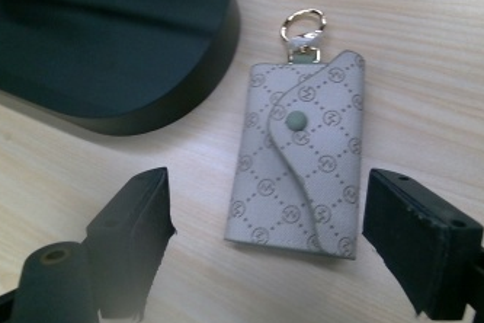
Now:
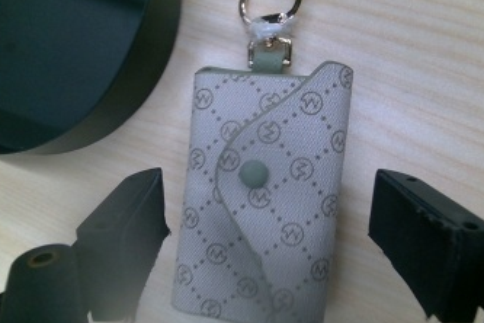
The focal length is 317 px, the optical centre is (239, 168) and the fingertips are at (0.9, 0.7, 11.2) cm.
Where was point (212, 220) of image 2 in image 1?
[263, 160]
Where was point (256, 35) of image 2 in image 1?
[294, 44]
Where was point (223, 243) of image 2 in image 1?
[271, 178]
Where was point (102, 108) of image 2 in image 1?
[175, 95]
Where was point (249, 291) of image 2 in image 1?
[292, 217]
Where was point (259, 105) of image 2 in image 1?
[298, 81]
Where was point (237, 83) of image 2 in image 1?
[282, 69]
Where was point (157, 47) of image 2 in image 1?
[223, 53]
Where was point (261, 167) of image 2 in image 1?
[302, 116]
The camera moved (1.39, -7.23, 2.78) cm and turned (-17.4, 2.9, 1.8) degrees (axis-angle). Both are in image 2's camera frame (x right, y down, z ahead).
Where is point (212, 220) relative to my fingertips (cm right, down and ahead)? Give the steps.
In image 1: (263, 160)
Lens distortion: small
Corrected for the turn = (263, 160) rotated by (17.4, -2.9, -1.8) degrees = (246, 59)
Shift in y = 59 − 220 = -161 px
Pixels from centre = 59 − 168 = -109 px
Depth = (focal length × move down − pixels from centre × move ahead) / shift = (317 × (-7.23) − (-109) × 2.78) / (-161) = (-2291.91 − (-303.02)) / (-161) = -1988.89 / (-161) = 12.4 cm
Right of the camera = (x − centre x) × depth / focal length = (212 − 239) × 12.4 / 317 = -1.1 cm
Down from the camera = (y − centre y) × depth / focal length = (220 − 168) × 12.4 / 317 = 2.0 cm
Offset = (right, down, depth) − fingertips = (-1.1, 2.0, 12.4) − (0.9, 0.7, 11.2) = (-2.0, 1.3, 1.2) cm
Is that point where the fingertips would close? maybe
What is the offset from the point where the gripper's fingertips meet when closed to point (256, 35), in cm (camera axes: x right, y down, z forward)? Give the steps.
In image 1: (294, 44)
Lens distortion: small
Corrected for the turn = (294, 44) rotated by (17.4, -2.9, -1.8) degrees = (280, -87)
Shift in y = -87 − 35 = -122 px
Pixels from centre = -87 − 168 = -255 px
Depth = (focal length × move down − pixels from centre × move ahead) / shift = (317 × (-7.23) − (-255) × 2.78) / (-122) = (-2291.91 − (-708.9)) / (-122) = -1583.01 / (-122) = 13.0 cm
Right of the camera = (x − centre x) × depth / focal length = (256 − 239) × 13.0 / 317 = 0.7 cm
Down from the camera = (y − centre y) × depth / focal length = (35 − 168) × 13.0 / 317 = -5.5 cm
Offset = (right, down, depth) − fingertips = (0.7, -5.5, 13.0) − (0.9, 0.7, 11.2) = (-0.2, -6.2, 1.8) cm
Is that point where the fingertips would close? no
